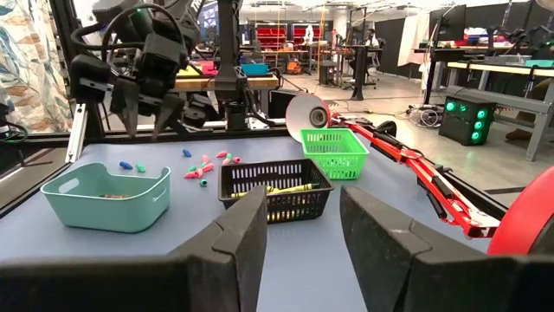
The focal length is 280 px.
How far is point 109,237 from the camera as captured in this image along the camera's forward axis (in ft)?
1.209

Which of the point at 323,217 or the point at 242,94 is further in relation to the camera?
the point at 242,94

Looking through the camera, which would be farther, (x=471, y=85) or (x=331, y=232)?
(x=471, y=85)

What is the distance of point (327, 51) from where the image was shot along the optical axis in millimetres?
4316

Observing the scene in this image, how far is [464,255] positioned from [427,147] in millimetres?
3348

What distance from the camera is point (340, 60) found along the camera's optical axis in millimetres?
4368

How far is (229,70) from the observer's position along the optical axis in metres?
0.686

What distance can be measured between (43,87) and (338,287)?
12.094 ft

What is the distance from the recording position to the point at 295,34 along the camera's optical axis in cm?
430.9

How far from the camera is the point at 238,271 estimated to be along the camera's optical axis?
61mm

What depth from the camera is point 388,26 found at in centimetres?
439.7

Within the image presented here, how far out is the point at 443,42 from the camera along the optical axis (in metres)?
3.488

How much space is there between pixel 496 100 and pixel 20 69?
4.744 meters

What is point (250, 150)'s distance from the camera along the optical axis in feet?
2.199

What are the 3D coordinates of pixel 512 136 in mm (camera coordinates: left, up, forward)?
(-2696, 236, 3161)

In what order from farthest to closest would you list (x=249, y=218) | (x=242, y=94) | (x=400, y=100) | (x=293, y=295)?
(x=400, y=100) > (x=242, y=94) > (x=293, y=295) > (x=249, y=218)

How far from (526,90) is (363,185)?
335.6 centimetres

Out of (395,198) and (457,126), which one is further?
(457,126)

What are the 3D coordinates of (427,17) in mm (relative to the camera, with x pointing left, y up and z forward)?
(-2067, 1901, 3800)

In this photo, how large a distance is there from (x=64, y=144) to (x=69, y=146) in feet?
0.361

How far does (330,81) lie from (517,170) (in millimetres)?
2830

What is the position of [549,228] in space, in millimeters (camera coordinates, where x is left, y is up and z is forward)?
(-195, -51, 198)

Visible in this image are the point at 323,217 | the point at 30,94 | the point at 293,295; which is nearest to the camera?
the point at 293,295
